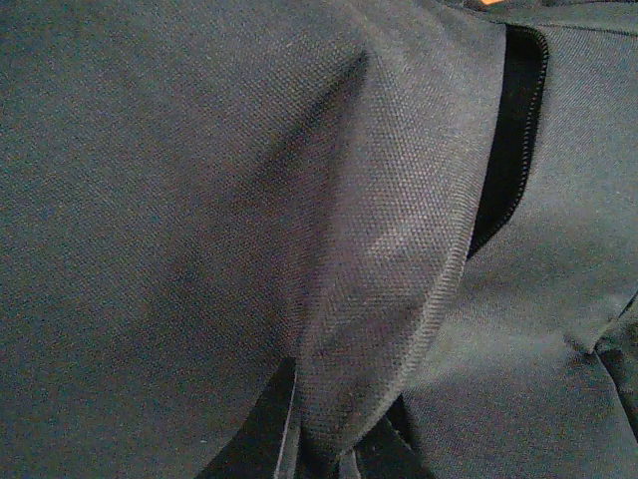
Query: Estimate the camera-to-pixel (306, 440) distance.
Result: 7.5cm
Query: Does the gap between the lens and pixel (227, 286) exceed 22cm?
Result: no
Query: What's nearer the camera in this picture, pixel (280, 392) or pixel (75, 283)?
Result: pixel (280, 392)
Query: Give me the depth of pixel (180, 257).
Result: 12.6cm
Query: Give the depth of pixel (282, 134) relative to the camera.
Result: 11.2cm
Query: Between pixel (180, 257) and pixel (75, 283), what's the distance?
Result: 3.3cm
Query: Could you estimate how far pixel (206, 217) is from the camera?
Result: 12.4cm
